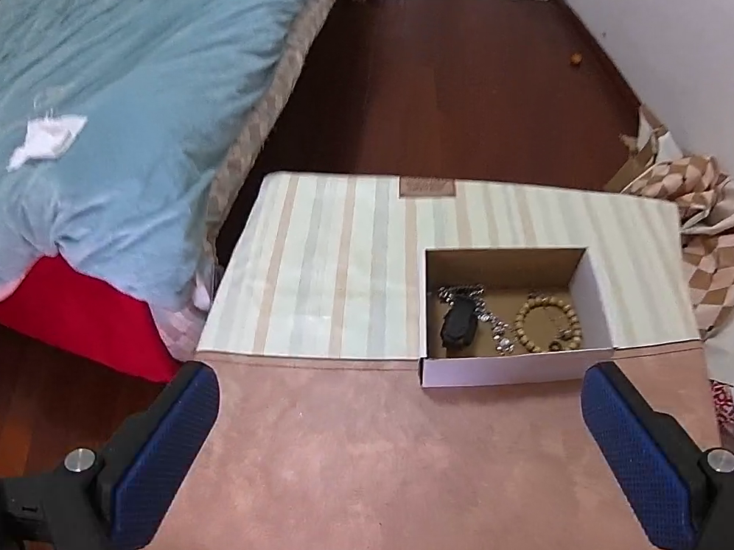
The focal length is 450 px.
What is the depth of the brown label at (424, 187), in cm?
61.1
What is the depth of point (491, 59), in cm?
175.2
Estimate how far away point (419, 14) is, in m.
2.10
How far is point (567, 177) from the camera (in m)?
1.28
